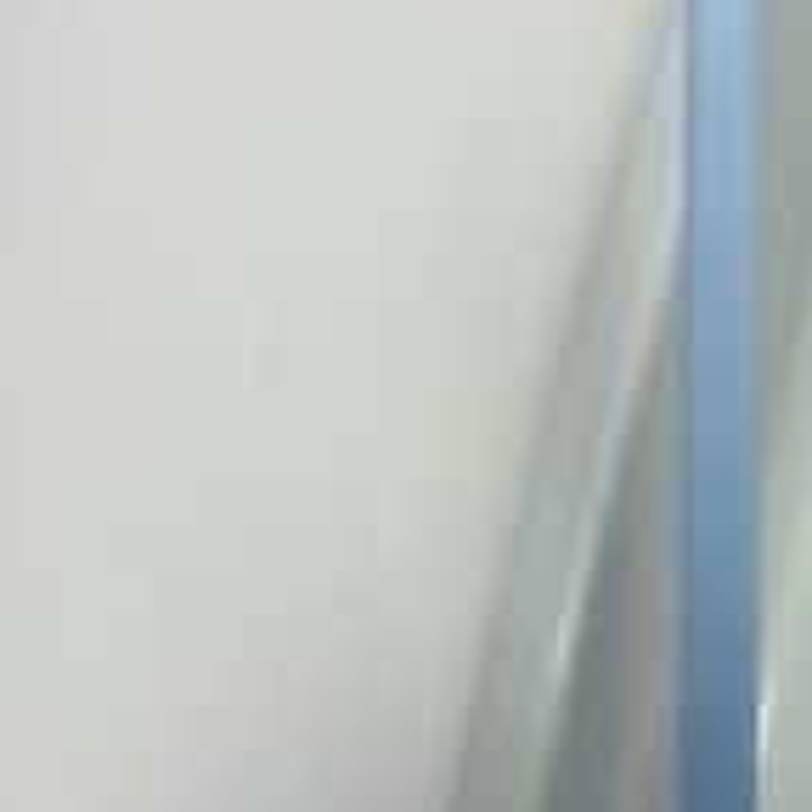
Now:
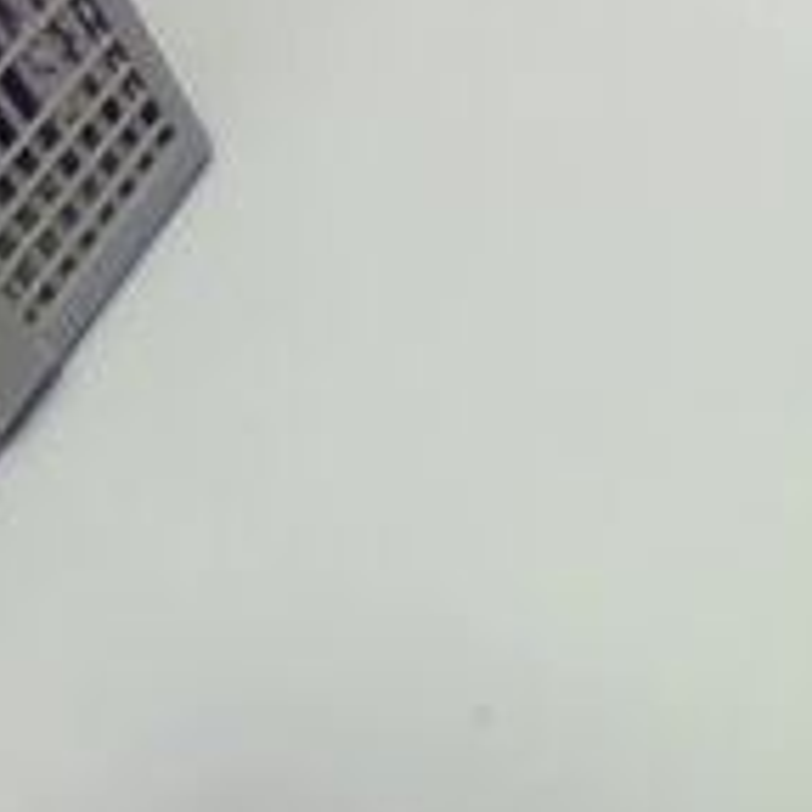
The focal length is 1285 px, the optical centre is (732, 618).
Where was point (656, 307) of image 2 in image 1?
[96, 508]
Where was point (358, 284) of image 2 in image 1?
out of view
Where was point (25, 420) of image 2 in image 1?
out of view
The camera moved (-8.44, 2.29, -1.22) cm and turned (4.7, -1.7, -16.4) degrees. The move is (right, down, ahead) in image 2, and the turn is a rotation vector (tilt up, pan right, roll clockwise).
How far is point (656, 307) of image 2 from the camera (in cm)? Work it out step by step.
Same point in image 1: (96, 508)
Lens distortion: too large to triangulate
Depth by eye ~ 22.2 cm
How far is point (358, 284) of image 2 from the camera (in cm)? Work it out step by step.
Same point in image 1: out of view, so can't triangulate
Depth by eye ~ 23.4 cm
